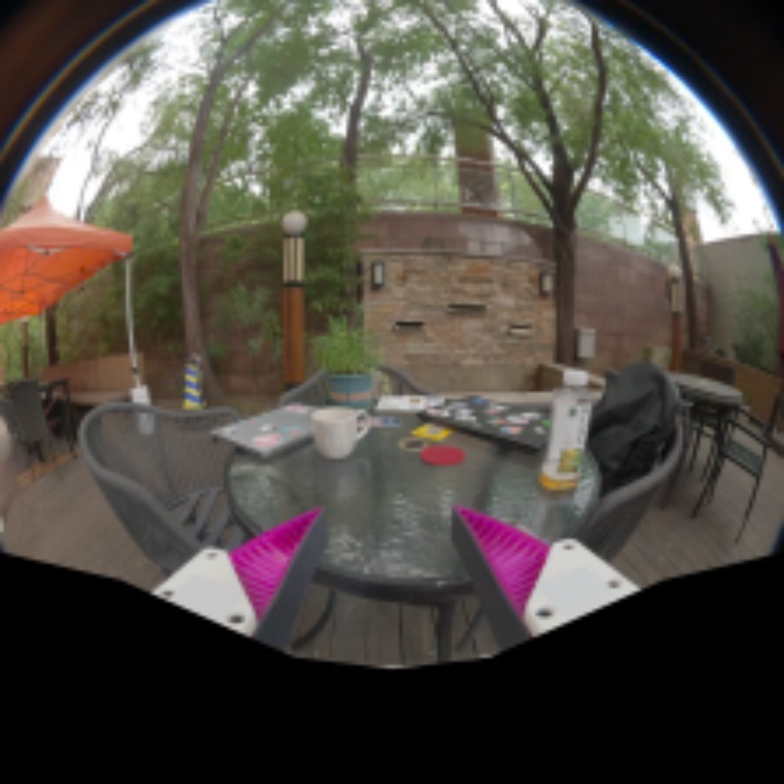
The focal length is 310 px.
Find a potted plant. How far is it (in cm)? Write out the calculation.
Pixel: (348, 358)
Edges: (320, 364), (376, 364)
Apparent span = 376 - 320 = 56 px
Actual span ≈ 16.3 cm
Depth = focal length * actual span / apparent span = 310 * 16.3 / 56 = 90.2 cm
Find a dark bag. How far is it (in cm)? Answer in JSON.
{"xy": [635, 418], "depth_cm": 61.6}
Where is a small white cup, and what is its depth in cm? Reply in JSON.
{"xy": [337, 432], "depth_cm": 56.8}
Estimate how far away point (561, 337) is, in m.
3.707
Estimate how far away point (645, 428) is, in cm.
54.4
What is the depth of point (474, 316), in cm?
361.9
